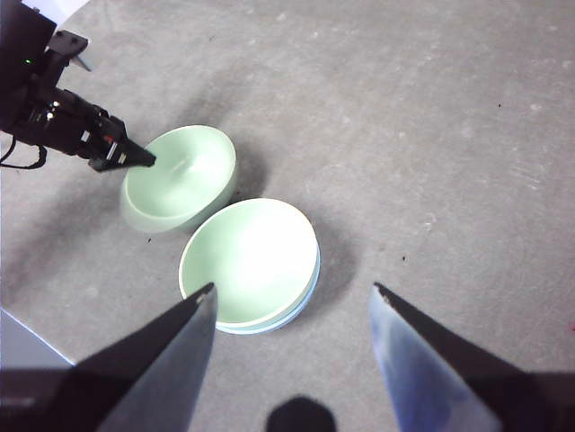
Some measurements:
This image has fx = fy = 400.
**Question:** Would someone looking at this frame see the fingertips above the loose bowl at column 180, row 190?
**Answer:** no

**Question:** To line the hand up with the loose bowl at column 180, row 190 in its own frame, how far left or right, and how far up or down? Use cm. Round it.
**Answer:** left 15, down 9

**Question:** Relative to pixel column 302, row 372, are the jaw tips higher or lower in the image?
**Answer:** higher

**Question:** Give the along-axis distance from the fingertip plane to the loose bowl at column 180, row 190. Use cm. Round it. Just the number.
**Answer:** 39

